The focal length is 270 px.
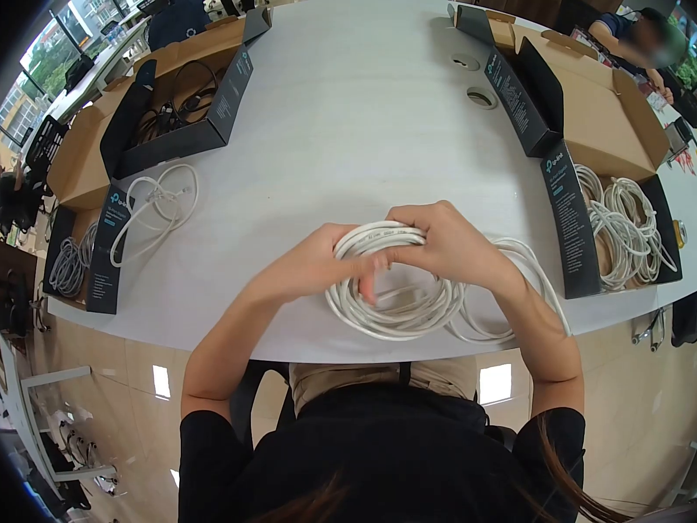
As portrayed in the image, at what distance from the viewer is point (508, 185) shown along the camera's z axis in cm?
34.4

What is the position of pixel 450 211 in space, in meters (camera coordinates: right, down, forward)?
(0.089, -0.044, 0.221)

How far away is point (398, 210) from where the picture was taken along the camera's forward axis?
0.241 m

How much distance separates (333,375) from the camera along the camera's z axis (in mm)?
462

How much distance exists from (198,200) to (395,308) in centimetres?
33.8

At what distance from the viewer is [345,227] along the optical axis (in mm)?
248

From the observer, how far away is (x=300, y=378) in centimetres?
50.2

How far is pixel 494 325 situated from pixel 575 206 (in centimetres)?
20.6

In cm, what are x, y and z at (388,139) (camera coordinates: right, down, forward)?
(5.9, -18.6, 37.5)

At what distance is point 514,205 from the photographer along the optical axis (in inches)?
13.35

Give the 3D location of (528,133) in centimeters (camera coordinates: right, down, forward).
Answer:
(28.8, -21.0, 32.4)

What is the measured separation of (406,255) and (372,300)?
0.055 metres

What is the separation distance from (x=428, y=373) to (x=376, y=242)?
356 mm

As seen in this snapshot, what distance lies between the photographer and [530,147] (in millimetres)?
331

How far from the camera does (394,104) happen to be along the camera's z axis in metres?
0.389

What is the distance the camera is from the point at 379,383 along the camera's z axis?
43.5 cm
